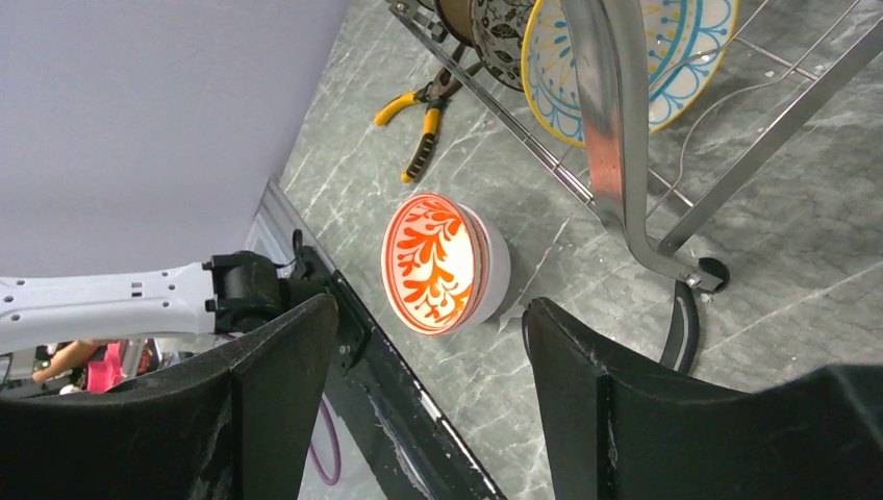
Measured against the claw, the rack leg near 749,158 lies right.
The gap from the gripper tips to the bowl near 688,25 is around 9 inches.
The camera is separated from the rack leg near 749,158 by 9 inches.
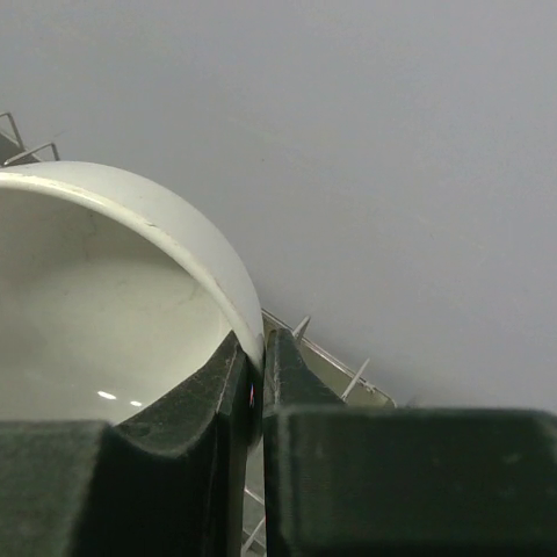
Measured against the claw, the glossy white bowl near 53,287 lies left.
The camera is separated from the glossy white bowl near 53,287 by 7 inches.
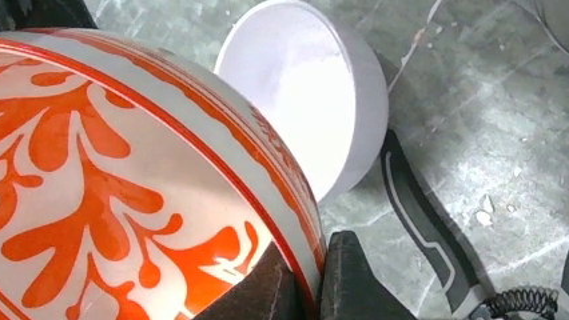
Measured against the claw, the bowl near 299,64 lies left.
The camera is separated from the bowl near 299,64 by 13 inches.
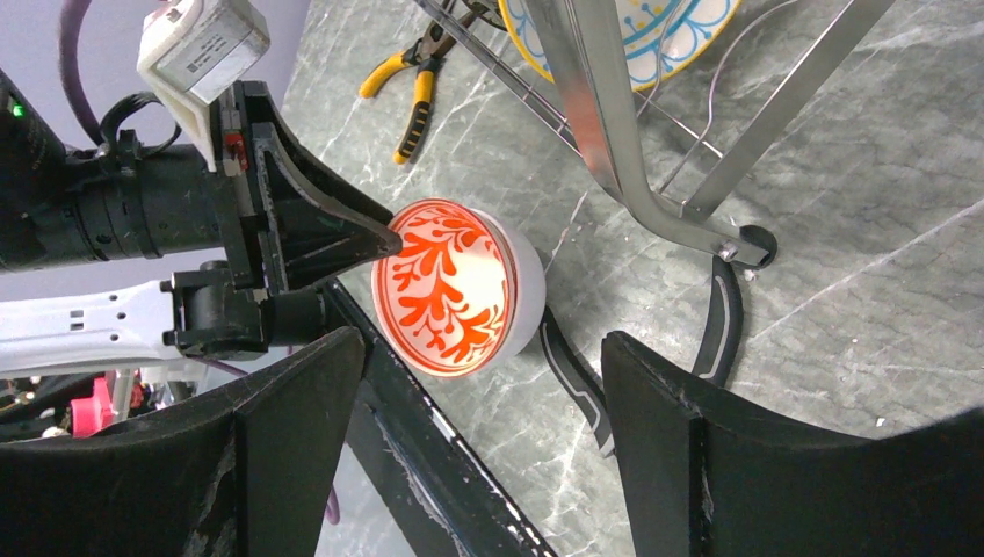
Measured against the claw, the bowl near 460,289 lies left.
The camera is separated from the rack leg near 831,49 by 7 inches.
